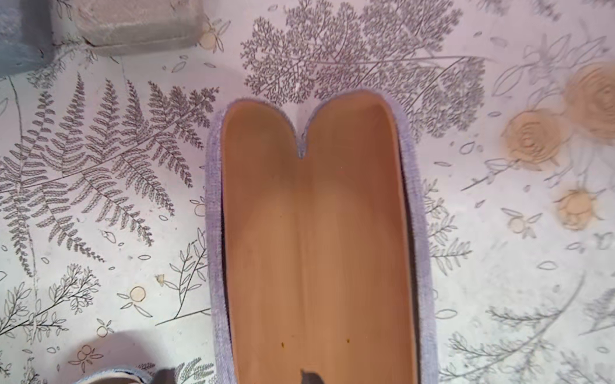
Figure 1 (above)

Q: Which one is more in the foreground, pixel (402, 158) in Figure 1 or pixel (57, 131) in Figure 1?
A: Pixel (402, 158) in Figure 1
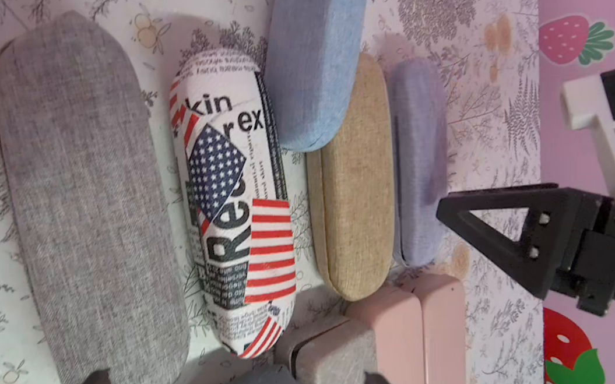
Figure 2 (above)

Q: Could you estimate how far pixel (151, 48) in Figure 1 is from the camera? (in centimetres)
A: 19.9 cm
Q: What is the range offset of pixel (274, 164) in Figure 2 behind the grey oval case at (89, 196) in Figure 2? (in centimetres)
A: 7.1 cm
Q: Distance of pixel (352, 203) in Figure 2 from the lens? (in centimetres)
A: 26.8 cm
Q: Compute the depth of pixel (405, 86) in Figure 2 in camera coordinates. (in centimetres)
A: 32.5 cm
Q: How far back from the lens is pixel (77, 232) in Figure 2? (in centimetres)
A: 14.7 cm
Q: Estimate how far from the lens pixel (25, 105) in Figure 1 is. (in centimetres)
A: 20.2 cm
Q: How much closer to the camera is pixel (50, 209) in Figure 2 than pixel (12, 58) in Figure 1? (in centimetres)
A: 4.0 cm
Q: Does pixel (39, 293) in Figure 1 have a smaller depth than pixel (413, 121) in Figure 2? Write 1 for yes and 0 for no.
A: 1
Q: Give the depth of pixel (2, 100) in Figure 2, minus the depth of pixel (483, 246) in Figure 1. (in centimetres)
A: -8.6 cm
